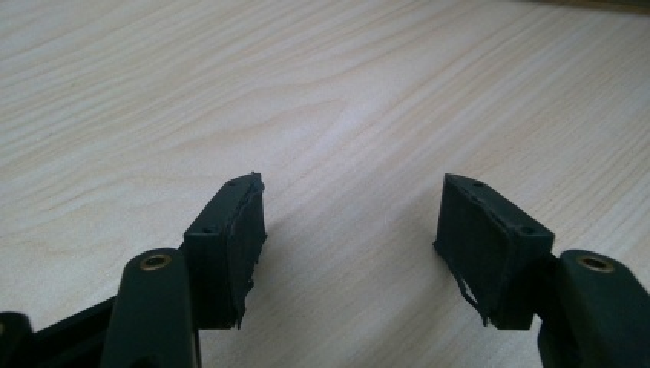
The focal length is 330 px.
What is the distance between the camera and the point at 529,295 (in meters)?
0.067

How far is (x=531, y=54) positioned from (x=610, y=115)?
0.043 m

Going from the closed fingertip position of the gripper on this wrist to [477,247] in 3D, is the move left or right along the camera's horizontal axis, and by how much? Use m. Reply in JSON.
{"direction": "right", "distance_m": 0.025}

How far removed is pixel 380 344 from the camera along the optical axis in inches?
3.69

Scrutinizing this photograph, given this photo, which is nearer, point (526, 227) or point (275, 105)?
point (526, 227)

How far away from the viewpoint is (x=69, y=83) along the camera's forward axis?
0.473ft

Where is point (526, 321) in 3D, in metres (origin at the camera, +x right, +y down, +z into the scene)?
(0.041, 0.028, 0.068)

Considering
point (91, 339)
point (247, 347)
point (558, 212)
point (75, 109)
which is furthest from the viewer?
point (75, 109)

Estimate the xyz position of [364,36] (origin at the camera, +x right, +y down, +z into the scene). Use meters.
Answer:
(0.019, -0.072, 0.160)

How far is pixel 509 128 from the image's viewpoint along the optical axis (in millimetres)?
132

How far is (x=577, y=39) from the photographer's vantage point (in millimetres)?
159

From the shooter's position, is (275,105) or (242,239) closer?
(242,239)

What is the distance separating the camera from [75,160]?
0.408 ft

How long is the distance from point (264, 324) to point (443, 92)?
0.114 metres

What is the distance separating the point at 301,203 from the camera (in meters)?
0.116

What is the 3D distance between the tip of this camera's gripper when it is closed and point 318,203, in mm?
12

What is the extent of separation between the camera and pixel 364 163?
0.124 meters

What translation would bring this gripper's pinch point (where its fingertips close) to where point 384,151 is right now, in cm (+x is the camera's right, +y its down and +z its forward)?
(1.3, -2.0, 1.3)

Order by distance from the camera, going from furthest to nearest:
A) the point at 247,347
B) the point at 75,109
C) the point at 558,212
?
the point at 75,109
the point at 558,212
the point at 247,347

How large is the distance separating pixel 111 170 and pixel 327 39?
0.358 ft

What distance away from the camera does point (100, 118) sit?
0.441 ft

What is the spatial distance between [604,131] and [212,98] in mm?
160

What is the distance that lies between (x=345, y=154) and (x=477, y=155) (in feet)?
0.164

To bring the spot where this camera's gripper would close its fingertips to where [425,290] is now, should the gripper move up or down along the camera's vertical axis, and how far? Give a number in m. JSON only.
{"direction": "down", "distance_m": 0.025}

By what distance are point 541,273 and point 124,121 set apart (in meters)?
0.148

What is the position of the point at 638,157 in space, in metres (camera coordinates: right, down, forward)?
(0.119, -0.010, 0.125)
